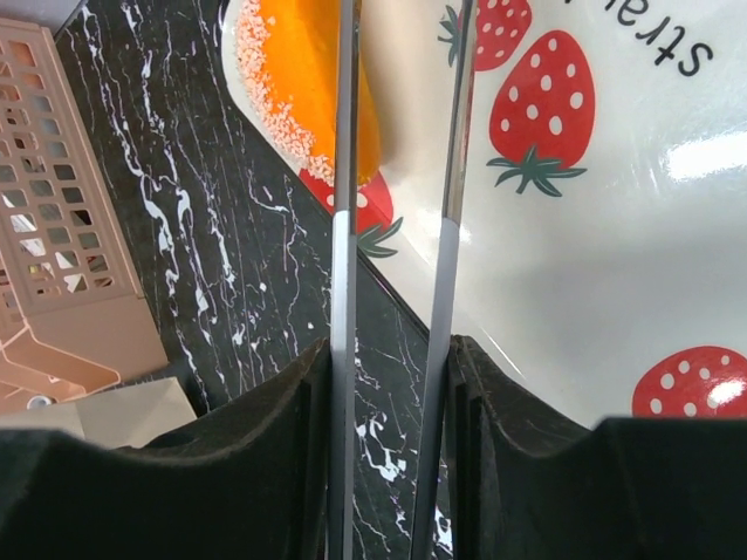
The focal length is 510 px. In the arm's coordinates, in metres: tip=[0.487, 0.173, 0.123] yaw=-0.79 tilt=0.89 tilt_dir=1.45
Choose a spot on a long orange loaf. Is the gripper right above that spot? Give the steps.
Long orange loaf: at (287, 28)
Going straight down, the gripper lands at: (535, 284)
Gap right in the picture ≈ -0.087 m
Gap up in the picture ≈ 0.107 m
Picture right, in the arm's axes = (cos(yaw), sin(yaw)) = (cos(-0.79), sin(-0.79)) = (0.704, -0.710)
Picture up, in the arm's axes = (-sin(yaw), cos(yaw)) = (0.710, 0.704)
Move = gap right × picture right + gap up × picture up = -0.087 × (0.704, -0.710) + 0.107 × (0.710, 0.704) = (0.015, 0.137) m
Target = tip + move = (0.487, 0.173) + (0.015, 0.137) = (0.502, 0.310) m
Length of the move = √(0.015² + 0.137²) = 0.138 m
Lined up (within 0.02 m)? 0.138 ≥ 0.02, so no
